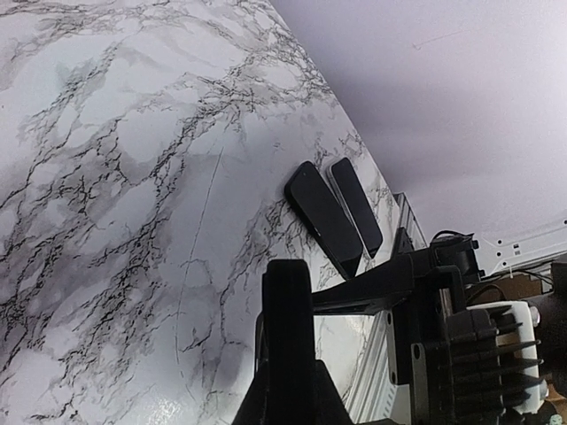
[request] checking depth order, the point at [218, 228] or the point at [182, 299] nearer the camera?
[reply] Looking at the point at [218, 228] and the point at [182, 299], the camera sits closer to the point at [182, 299].
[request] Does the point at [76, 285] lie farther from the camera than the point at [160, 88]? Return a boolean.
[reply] False
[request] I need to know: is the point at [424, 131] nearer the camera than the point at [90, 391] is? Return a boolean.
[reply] False
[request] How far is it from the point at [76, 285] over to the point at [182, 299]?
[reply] The point at [182, 299] lies at a distance from the point at [76, 285] of about 7.6 cm.
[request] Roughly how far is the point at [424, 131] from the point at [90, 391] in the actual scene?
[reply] In the real scene, the point at [424, 131] and the point at [90, 391] are separated by 65.3 cm, point to point.
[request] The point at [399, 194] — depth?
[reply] Seen from the camera, the point at [399, 194] lies at a depth of 66.7 cm.
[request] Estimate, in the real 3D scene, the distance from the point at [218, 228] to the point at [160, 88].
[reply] Going straight from the point at [218, 228] to the point at [160, 88] covers 13.5 cm.
